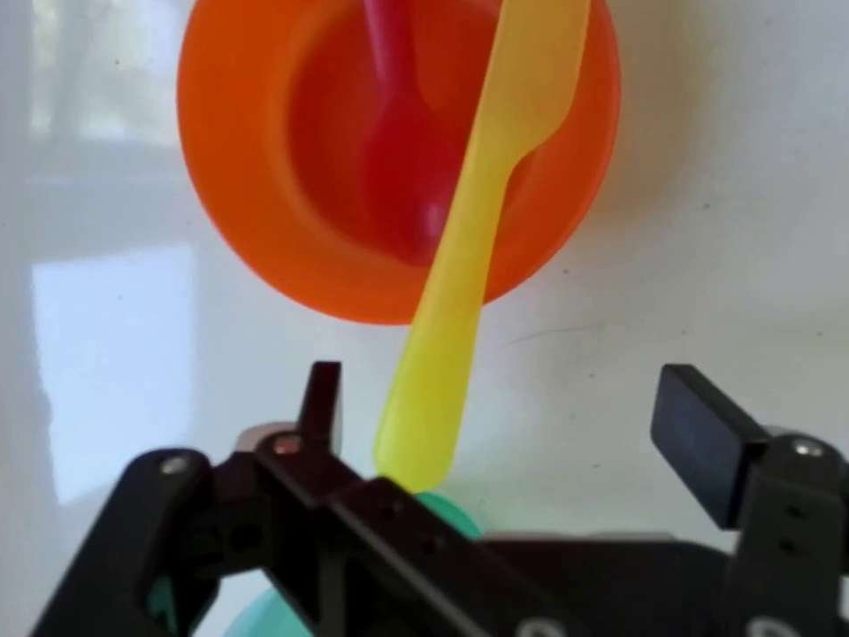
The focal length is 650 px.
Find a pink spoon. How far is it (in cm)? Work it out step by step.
Position in the image: (411, 156)
Edges: (410, 263), (413, 49)
Apparent size = sqrt((413 - 410)^2 + (263 - 49)^2) = 214 px
Physical size: about 6.8 cm
Distance from the camera = focal length * physical size / apparent size = 650 * 6.8 / 214 = 20.7 cm
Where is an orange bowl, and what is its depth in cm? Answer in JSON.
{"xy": [278, 87], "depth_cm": 21.1}
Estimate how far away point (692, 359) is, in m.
0.210
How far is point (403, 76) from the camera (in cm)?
18.5
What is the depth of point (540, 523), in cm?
22.8
